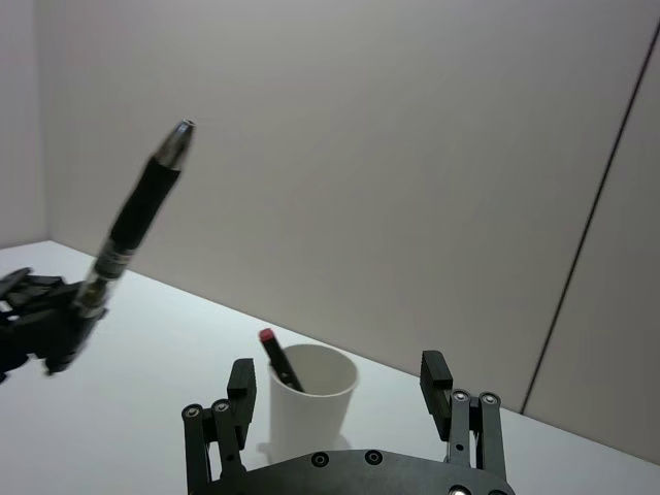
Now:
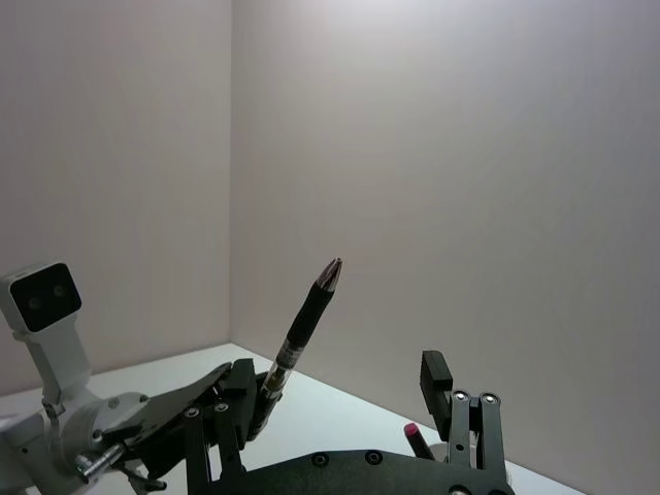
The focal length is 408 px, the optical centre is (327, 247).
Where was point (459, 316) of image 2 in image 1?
[318, 218]
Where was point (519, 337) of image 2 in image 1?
[373, 241]
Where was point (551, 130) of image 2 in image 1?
[431, 26]
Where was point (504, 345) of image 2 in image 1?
[358, 248]
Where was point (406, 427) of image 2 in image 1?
[262, 333]
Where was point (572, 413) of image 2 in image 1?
[410, 308]
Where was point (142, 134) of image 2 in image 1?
out of view
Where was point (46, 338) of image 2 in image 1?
out of view
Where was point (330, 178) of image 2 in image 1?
[180, 46]
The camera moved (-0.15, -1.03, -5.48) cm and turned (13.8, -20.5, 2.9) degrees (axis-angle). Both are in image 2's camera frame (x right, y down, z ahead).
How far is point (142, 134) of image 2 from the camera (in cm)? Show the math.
Same point in image 1: out of view, so can't triangulate
Estimated depth ≈ 77.3 cm
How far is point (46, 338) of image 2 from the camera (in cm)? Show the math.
Same point in image 1: out of view, so can't triangulate
Estimated depth ≈ 29.0 cm
